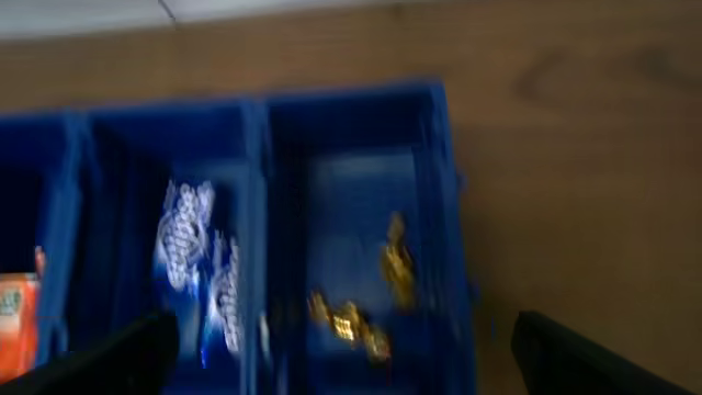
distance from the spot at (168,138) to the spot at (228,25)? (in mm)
About 137 millimetres.
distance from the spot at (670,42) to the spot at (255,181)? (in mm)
About 326 millimetres.
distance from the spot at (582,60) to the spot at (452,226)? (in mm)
About 208 millimetres.
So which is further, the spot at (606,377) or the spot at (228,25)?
The spot at (228,25).
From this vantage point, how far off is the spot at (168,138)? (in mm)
About 223 millimetres.
